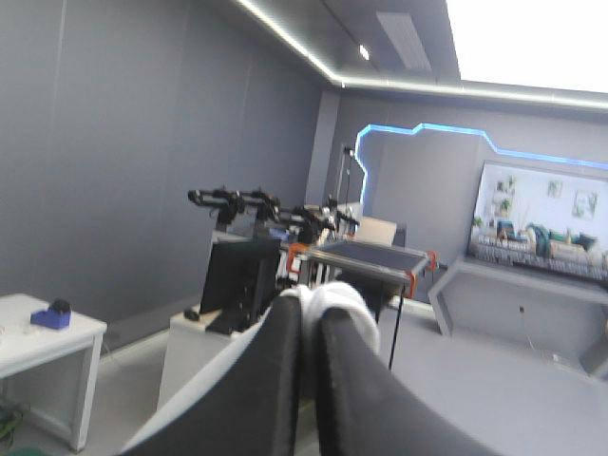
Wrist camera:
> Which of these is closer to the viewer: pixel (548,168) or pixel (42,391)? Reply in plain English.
Pixel (42,391).
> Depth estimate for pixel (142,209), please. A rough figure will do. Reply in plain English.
It's roughly 312 cm from the lens.
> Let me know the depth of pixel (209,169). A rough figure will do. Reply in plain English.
About 378 cm from the camera.
